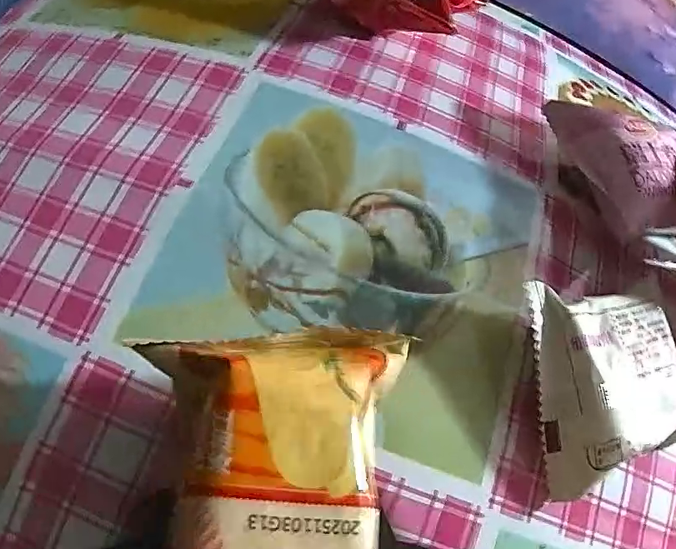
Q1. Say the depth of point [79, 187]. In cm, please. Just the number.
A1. 15.4

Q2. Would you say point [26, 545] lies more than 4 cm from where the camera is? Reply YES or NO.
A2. YES

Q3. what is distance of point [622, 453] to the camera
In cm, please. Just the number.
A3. 13.1

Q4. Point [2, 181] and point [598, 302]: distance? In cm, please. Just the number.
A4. 20.4

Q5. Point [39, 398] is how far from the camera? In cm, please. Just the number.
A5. 12.0

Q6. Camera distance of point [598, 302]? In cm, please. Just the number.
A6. 15.2

